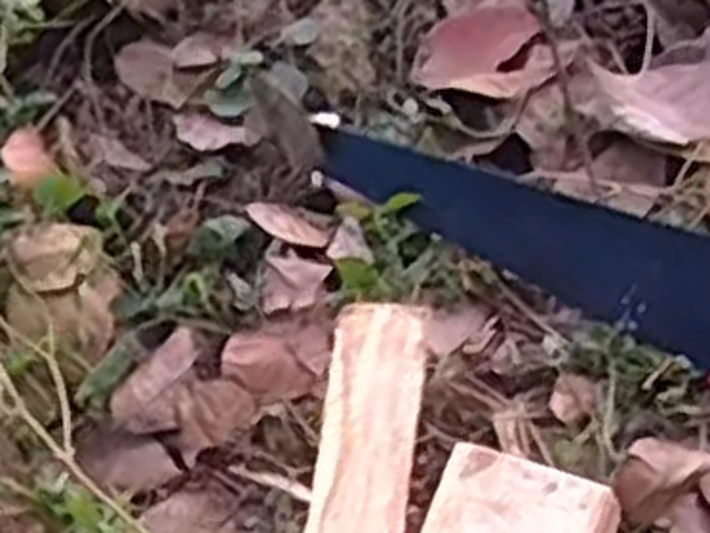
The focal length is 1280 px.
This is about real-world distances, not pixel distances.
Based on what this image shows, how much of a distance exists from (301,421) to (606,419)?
0.184 m

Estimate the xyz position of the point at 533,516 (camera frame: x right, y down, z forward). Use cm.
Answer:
(9.3, 13.0, 65.2)

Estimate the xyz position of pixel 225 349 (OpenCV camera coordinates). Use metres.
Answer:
(-0.079, 0.052, 0.798)

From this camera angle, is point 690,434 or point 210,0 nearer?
point 690,434

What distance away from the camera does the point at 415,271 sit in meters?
0.808

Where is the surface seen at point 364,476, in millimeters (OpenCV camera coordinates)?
(5, 113, 684)

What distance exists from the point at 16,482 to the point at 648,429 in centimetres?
36.7

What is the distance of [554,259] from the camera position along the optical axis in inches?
31.11

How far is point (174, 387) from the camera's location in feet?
2.573

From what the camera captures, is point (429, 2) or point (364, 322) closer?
point (364, 322)

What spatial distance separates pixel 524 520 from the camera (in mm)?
652

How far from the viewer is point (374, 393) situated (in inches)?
27.76

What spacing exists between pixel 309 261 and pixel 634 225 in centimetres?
20.5

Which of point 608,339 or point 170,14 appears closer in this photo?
point 608,339

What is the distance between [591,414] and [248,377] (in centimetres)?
20.9

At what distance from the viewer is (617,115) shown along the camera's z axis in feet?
2.759

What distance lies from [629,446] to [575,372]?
0.057 metres

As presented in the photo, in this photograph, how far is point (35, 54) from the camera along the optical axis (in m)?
0.955

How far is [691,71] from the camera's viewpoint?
0.843m

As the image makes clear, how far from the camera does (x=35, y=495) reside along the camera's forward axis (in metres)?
0.728

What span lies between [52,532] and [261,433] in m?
0.132
